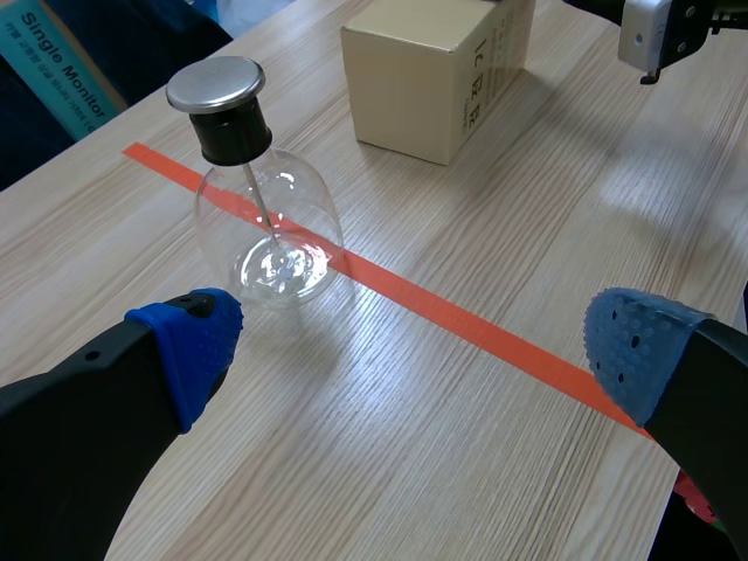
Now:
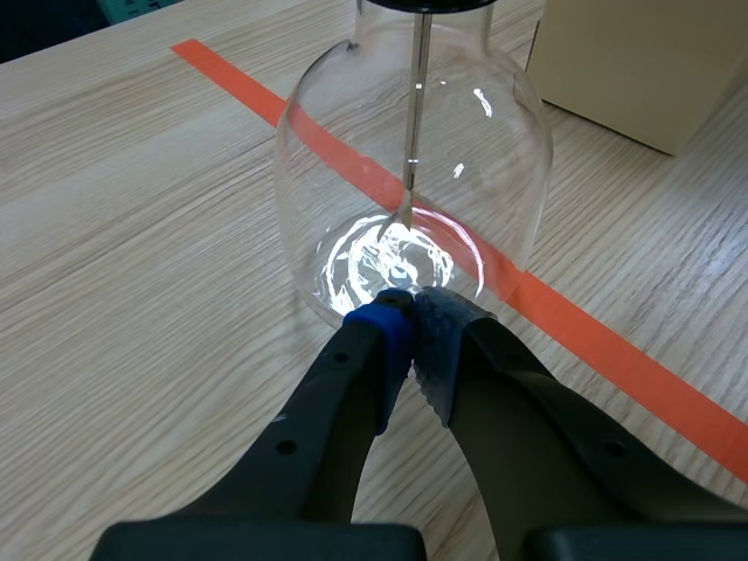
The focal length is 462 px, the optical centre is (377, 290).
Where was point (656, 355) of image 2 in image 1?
[424, 285]
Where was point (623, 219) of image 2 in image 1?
[413, 211]
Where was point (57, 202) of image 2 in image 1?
[77, 271]
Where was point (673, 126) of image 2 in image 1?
[438, 149]
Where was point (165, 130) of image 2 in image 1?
[132, 212]
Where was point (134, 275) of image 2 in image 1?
[135, 303]
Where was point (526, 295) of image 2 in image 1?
[355, 267]
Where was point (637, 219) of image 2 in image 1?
[421, 210]
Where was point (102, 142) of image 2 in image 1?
[93, 228]
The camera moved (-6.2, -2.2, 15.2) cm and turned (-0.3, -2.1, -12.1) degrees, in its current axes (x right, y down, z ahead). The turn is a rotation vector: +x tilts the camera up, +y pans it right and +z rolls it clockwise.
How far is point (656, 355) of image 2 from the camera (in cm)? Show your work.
Same point in image 1: (424, 285)
Lens distortion: small
Without the rotation = (424, 285) rotated by (0.3, 2.1, 12.1) degrees = (441, 294)
Disparity in x = 441 − 656 = -215 px
Pixels from centre = 441 − 377 = 64 px
Depth = (focal length × move right − pixels from centre × move ahead) ÷ disparity = (462 × (-6.2) − 64 × 15.2) ÷ (-215) = (-2864.4 − 972.8) ÷ (-215) = -3837.2 ÷ (-215) = 17.8 cm
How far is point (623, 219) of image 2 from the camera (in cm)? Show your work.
Same point in image 1: (413, 211)
Lens distortion: small
Without the rotation = (413, 211) rotated by (0.3, 2.1, 12.1) degrees = (446, 219)
Disparity in x = 446 − 623 = -177 px
Pixels from centre = 446 − 377 = 69 px
Depth = (focal length × move right − pixels from centre × move ahead) ÷ disparity = (462 × (-6.2) − 69 × 15.2) ÷ (-177) = (-2864.4 − 1048.8) ÷ (-177) = -3913.2 ÷ (-177) = 22.1 cm
